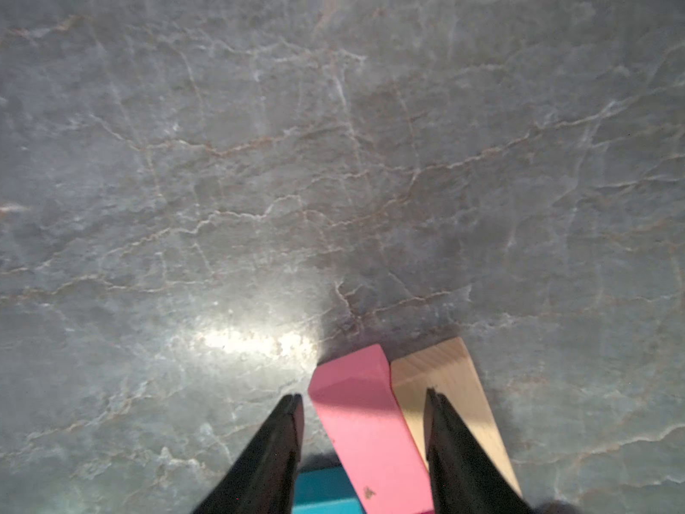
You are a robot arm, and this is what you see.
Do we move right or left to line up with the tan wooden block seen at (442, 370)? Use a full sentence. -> Compared with the jaws, the tan wooden block seen at (442, 370) is off to the right.
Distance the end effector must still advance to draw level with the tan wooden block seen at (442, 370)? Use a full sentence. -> The approach depth from the fingertips to the tan wooden block seen at (442, 370) is about 0.9 centimeters.
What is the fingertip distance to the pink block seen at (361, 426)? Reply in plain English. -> Straight-line range from the fingertips to the pink block seen at (361, 426): 0.6 centimeters.
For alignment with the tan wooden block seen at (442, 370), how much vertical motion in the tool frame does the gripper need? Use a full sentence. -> For the arm to point straight at the tan wooden block seen at (442, 370), its up/down shift in the gripper's own frame is 0.9 centimeters up.
